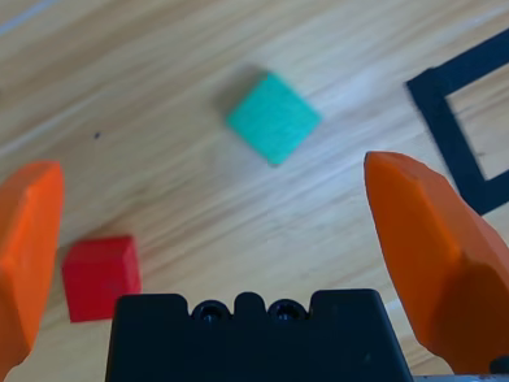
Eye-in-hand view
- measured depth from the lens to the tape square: 31.8 centimetres
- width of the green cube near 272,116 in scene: 4.0 centimetres
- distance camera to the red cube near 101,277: 31.0 centimetres
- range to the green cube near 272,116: 28.9 centimetres
